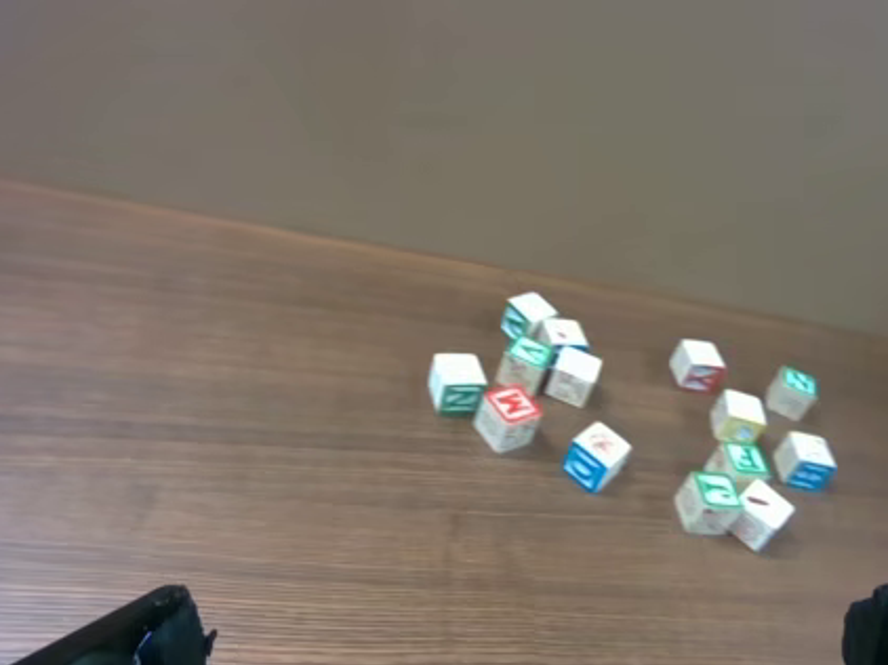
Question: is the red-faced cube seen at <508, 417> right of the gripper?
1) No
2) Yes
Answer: 1

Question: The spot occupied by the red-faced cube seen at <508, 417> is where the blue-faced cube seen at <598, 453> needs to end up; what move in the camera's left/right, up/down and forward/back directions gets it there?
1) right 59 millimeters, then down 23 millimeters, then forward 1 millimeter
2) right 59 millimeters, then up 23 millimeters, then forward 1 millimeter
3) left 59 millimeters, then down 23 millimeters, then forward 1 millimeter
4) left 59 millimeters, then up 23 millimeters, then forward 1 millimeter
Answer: 4

